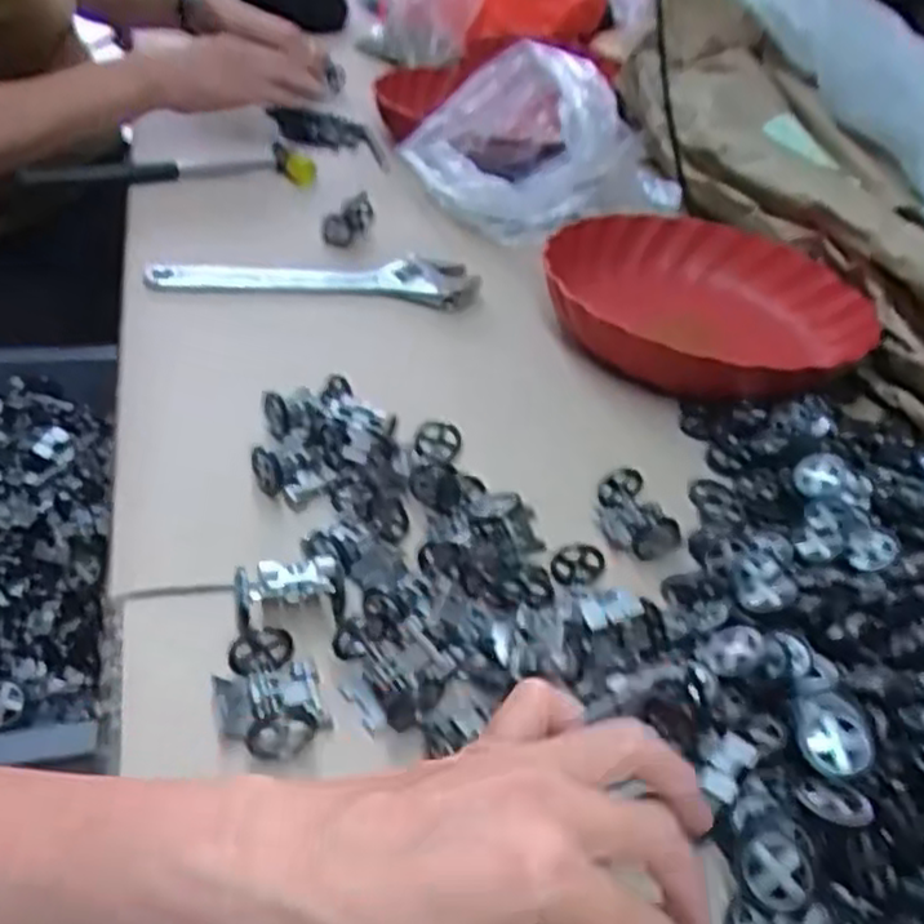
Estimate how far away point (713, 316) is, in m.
0.65
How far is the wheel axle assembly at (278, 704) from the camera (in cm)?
36.6
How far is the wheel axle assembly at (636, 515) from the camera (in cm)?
49.4
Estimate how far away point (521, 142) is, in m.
0.77
